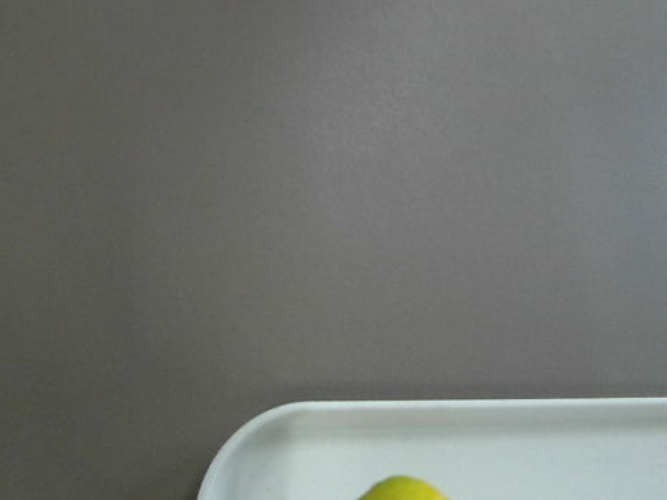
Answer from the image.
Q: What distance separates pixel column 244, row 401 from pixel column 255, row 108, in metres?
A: 0.111 metres
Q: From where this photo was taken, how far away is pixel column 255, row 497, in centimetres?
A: 21.8 centimetres
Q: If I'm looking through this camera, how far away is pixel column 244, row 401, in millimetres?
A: 228 millimetres
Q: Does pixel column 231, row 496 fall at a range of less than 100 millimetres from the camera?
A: Nope
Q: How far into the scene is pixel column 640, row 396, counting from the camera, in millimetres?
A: 273 millimetres
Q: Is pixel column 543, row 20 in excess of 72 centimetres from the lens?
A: Nope
